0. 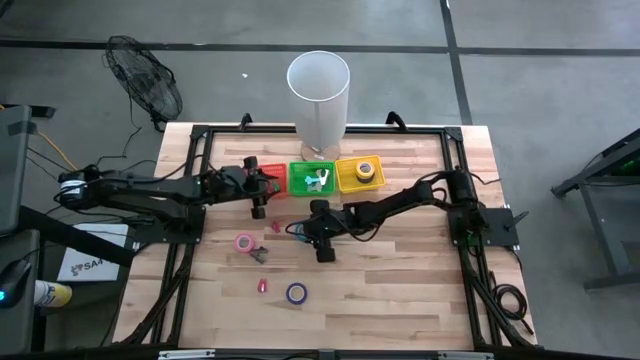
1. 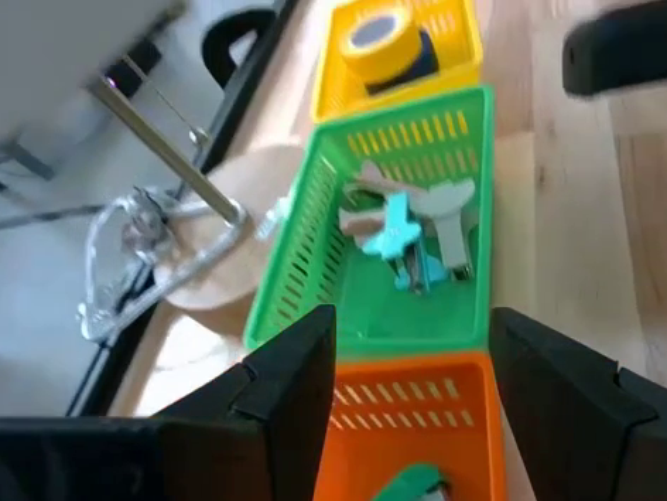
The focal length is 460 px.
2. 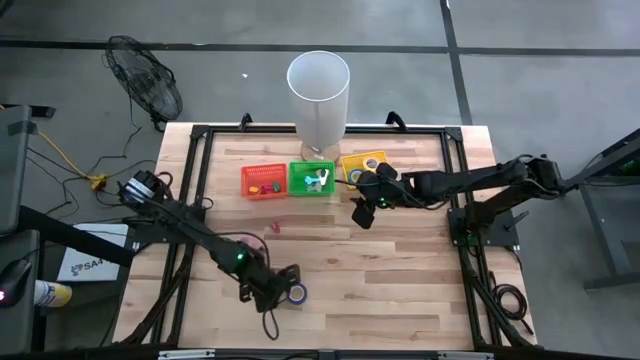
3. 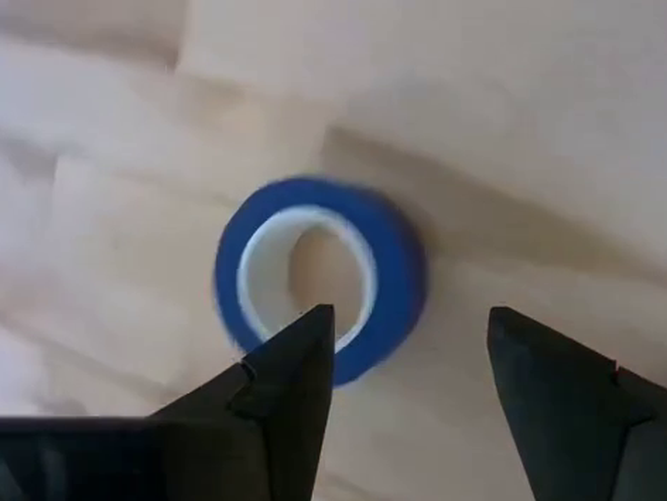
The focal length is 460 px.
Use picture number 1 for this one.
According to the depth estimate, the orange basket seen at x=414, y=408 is 0.193 m from the camera.
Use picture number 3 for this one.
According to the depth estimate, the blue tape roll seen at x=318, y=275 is 0.149 m from the camera.
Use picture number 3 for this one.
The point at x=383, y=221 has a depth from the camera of 0.121 m.
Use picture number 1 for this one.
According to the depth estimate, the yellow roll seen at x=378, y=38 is 0.333 m from the camera.
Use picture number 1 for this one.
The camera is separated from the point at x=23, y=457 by 0.037 m.
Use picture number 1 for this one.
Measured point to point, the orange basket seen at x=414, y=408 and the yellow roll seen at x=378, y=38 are 0.263 m apart.
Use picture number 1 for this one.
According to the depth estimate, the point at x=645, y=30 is 0.146 m from the camera.
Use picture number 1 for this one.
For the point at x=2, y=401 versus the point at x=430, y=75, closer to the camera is the point at x=430, y=75.
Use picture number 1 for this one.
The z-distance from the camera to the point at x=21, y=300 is 2.300 m.
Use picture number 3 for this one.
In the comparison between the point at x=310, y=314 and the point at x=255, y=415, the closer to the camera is the point at x=255, y=415.
